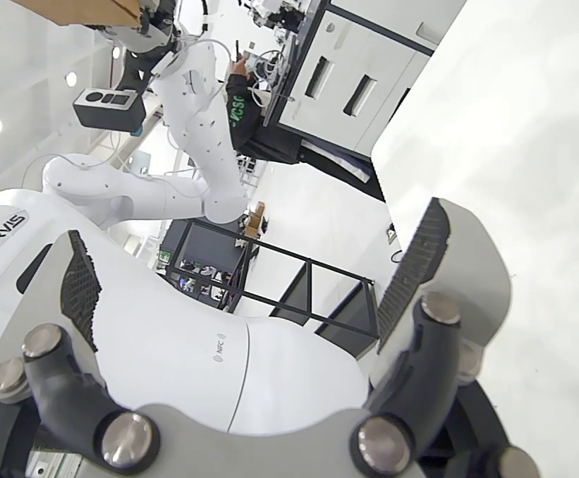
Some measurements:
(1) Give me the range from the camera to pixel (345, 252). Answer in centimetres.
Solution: 280.4
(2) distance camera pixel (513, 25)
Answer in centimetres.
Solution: 44.9
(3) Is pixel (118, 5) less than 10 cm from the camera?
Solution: Nope
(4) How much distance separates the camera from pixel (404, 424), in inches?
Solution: 2.5
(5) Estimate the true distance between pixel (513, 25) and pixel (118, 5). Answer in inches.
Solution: 20.1
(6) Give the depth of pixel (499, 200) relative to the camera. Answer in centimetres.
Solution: 40.3
